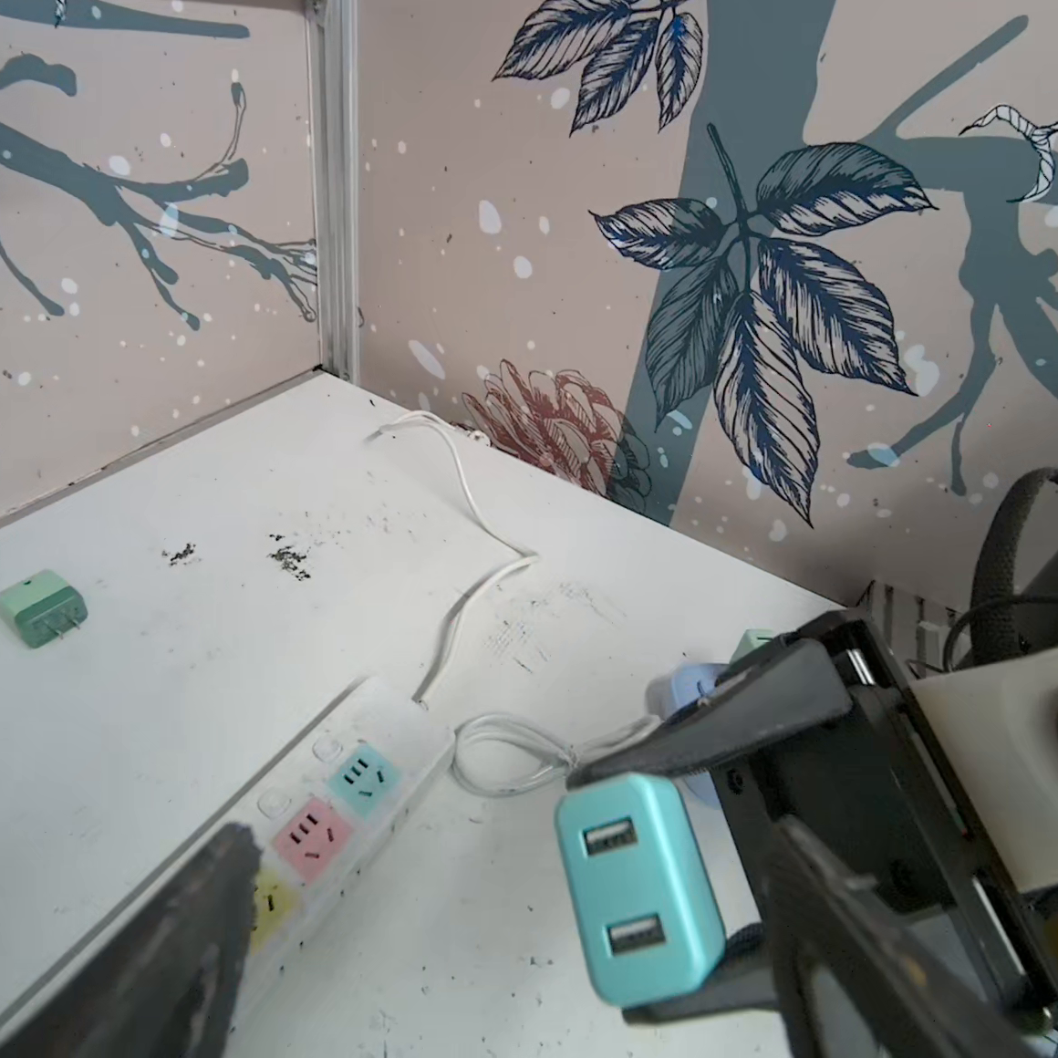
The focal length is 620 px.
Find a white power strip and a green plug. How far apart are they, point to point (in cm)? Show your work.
White power strip: at (337, 793), depth ≈ 37.2 cm
Green plug: at (38, 604), depth ≈ 45.0 cm
Gap in the image plane ≈ 25.8 cm
Depth gap = 45.0 - 37.2 = 7.8 cm
Distance = √(gap in the image plane² + depth gap²) = √(25.8² + 7.8²) = 27.0 cm
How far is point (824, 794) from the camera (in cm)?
18.1
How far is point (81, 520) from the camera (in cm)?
55.8
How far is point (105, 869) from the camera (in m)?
0.350
